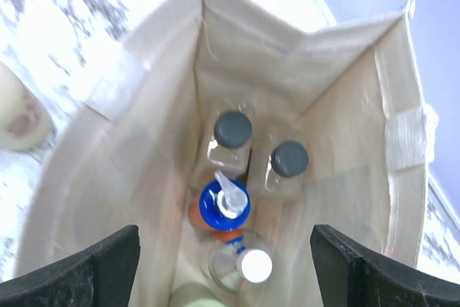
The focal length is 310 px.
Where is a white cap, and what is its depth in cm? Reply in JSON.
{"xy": [253, 262], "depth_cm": 29.3}
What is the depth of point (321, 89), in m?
0.288
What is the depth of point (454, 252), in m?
0.564
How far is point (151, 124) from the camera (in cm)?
24.2
